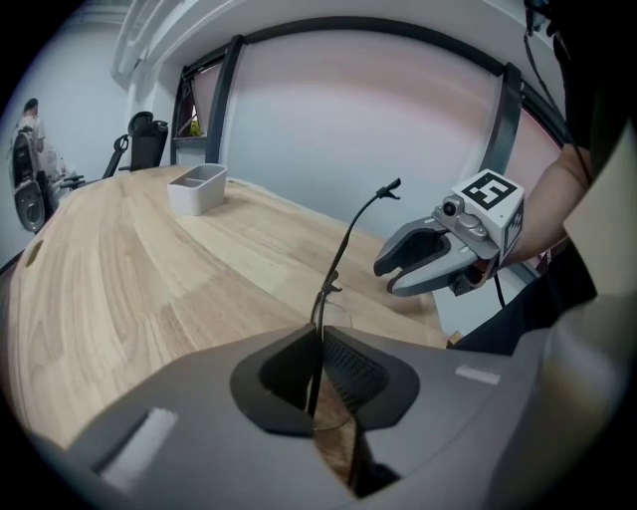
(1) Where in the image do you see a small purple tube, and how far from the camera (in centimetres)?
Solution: No small purple tube visible
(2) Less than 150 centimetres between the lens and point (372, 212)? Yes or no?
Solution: Yes
